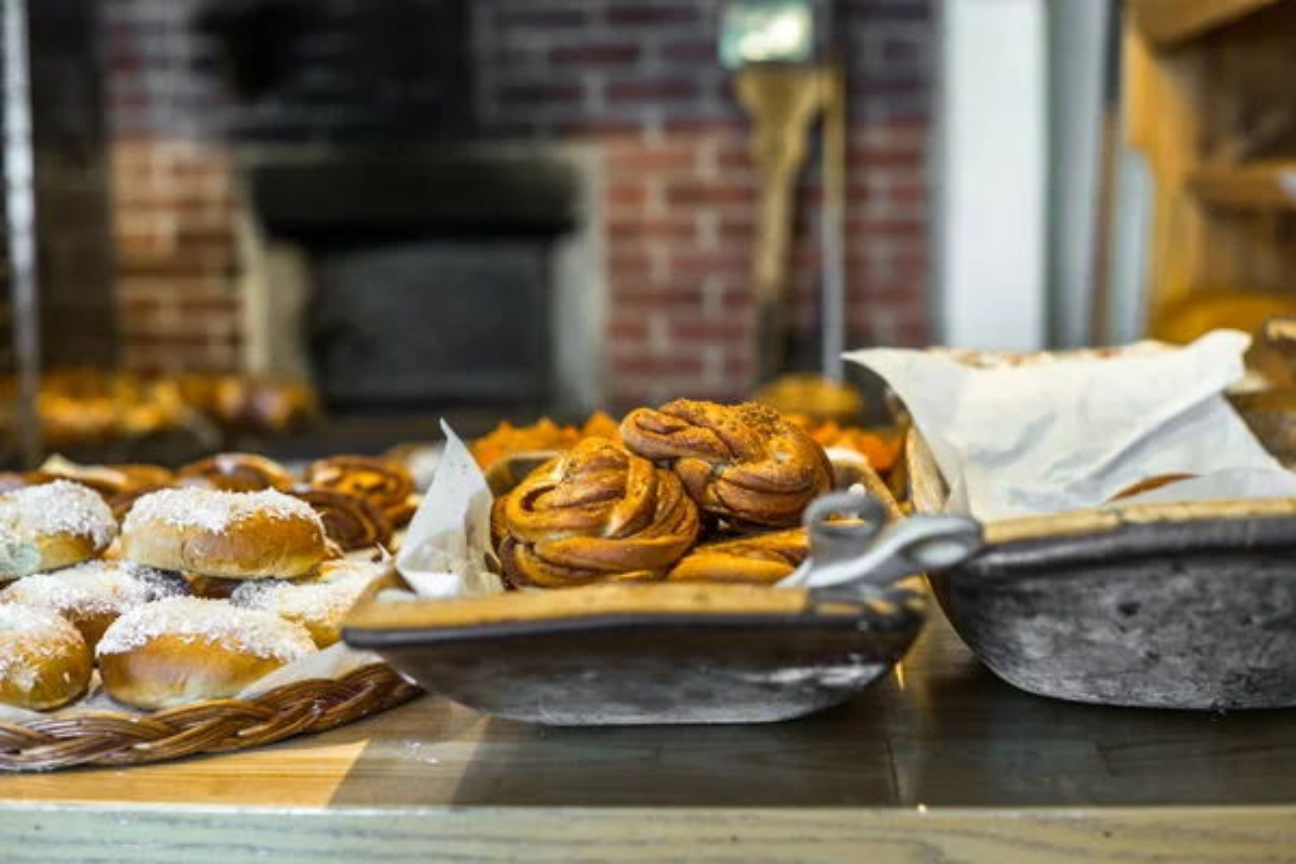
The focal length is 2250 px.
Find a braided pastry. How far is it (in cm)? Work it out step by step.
Location: (733, 459)
Edges: (625, 420), (826, 491)
Size in pixels = sqrt((826 - 625)^2 + (491 - 420)^2) = 213 px
Physical size: about 11.4 cm
Distance from the camera = focal length * physical size / size in pixels = 2250 * 11.4 / 213 = 120.4 cm
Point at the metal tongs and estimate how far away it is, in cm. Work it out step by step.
Location: (878, 543)
Edges: (811, 547), (983, 538)
Size in pixels = sqrt((983 - 811)^2 + (547 - 538)^2) = 172 px
Physical size: about 8.1 cm
Distance from the camera = focal length * physical size / size in pixels = 2250 * 8.1 / 172 = 106.0 cm
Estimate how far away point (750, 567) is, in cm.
112.1
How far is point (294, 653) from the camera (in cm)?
120.5
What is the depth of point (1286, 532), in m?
1.05
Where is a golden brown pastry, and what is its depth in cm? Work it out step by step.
Location: (195, 651)
Edges: (100, 664), (309, 638)
Size in pixels = sqrt((309 - 100)^2 + (664 - 638)^2) = 211 px
Physical size: about 11.2 cm
Distance from the camera = focal length * physical size / size in pixels = 2250 * 11.2 / 211 = 119.4 cm
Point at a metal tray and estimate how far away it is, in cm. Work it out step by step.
Location: (646, 644)
Edges: (353, 644), (914, 636)
Size in pixels = sqrt((914 - 353)^2 + (644 - 636)^2) = 561 px
Physical size: about 26.7 cm
Distance from the camera = focal length * physical size / size in pixels = 2250 * 26.7 / 561 = 107.1 cm
